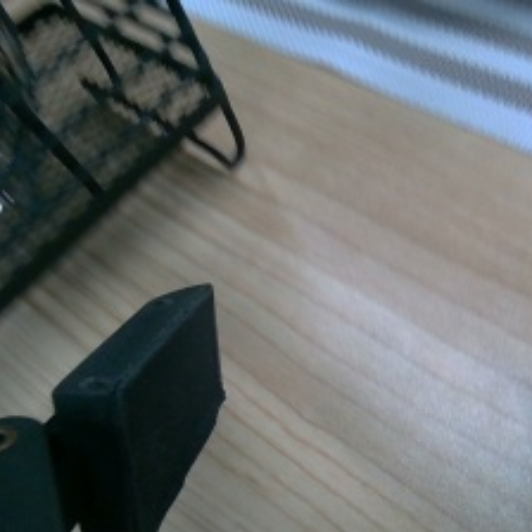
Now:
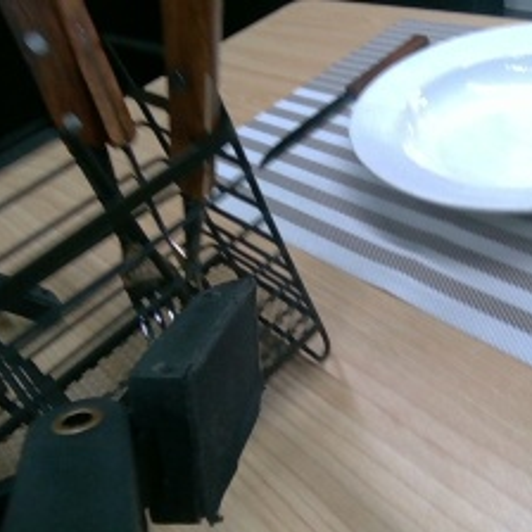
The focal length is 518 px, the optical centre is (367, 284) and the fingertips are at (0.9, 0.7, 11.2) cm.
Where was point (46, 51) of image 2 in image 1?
out of view
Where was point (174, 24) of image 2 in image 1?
out of view
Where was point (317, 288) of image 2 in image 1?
[225, 69]
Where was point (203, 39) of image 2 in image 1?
out of view
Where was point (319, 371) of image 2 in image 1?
[227, 182]
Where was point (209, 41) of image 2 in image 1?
out of view
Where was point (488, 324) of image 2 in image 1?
[480, 107]
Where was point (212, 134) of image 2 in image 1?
out of view
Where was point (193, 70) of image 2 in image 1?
out of view
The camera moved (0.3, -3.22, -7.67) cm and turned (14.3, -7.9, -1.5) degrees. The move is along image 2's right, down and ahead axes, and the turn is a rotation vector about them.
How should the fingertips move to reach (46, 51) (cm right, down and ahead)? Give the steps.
In image 1: out of view, so can't triangulate
Depth by eye: about 17.2 cm
Right of the camera: about -10.8 cm
Down from the camera: about -7.8 cm
Offset = (right, down, depth) - fingertips = (-10.8, -7.8, 17.2) - (0.9, 0.7, 11.2) = (-11.7, -8.5, 6.0) cm
Between the fingers? no
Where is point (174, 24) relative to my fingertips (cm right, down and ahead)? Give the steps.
In image 1: out of view, so can't triangulate
Depth by eye: about 13.1 cm
Right of the camera = (x - centre x) * depth / focal length = (174 - 367) * 13.1 / 518 = -4.9 cm
Down from the camera = (y - centre y) * depth / focal length = (24 - 284) * 13.1 / 518 = -6.6 cm
Offset = (right, down, depth) - fingertips = (-4.9, -6.6, 13.1) - (0.9, 0.7, 11.2) = (-5.8, -7.3, 1.9) cm
Between the fingers? no
